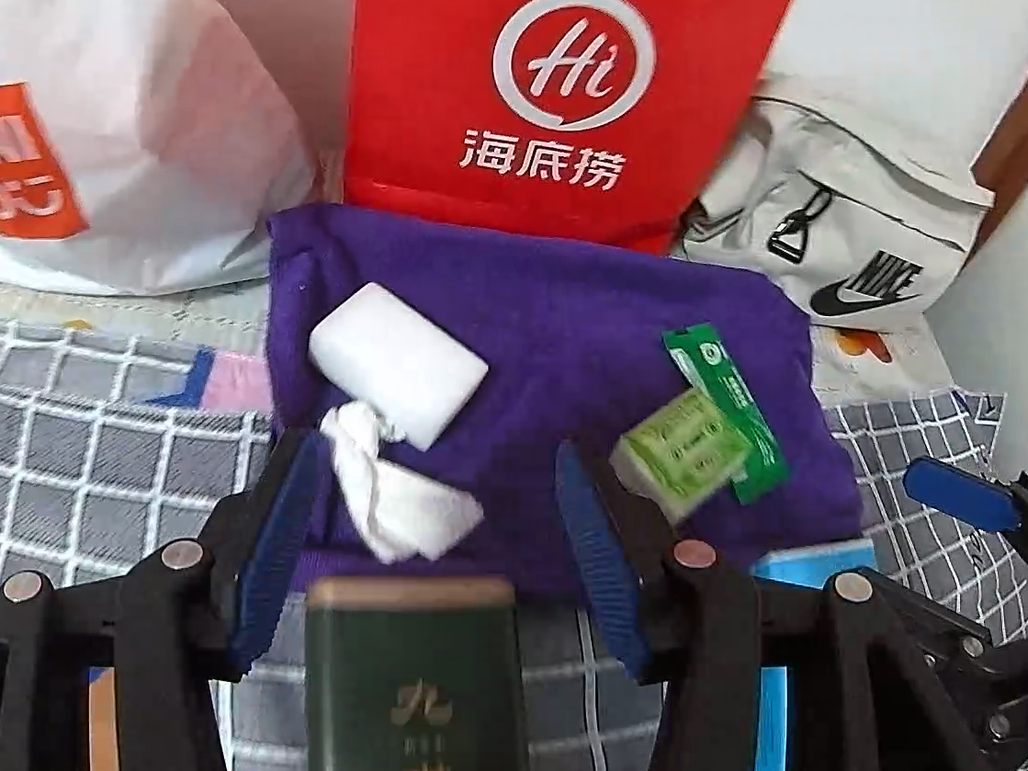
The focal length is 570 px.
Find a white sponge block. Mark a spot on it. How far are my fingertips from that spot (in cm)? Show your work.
Where the fingertips would meet: pixel (436, 450), depth ≈ 13.1 cm
White sponge block: pixel (372, 345), depth ≈ 27.9 cm
Forward = object depth − fingertip depth = 27.9 − 13.1 = 14.8 cm
Right of the fingertips ≈ -3.2 cm
Down from the fingertips ≈ -1.3 cm
Distance = √(forward² + right² + down²) = √(14.8² + (-3.2)² + (-1.3)²) = 15.2 cm
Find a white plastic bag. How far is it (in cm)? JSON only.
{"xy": [102, 134], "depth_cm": 19.0}
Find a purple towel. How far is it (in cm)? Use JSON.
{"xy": [566, 321], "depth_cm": 35.4}
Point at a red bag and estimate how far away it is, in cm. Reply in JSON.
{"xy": [571, 9], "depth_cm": 24.1}
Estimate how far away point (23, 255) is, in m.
0.26
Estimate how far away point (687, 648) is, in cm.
6.1
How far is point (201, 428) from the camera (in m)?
0.27
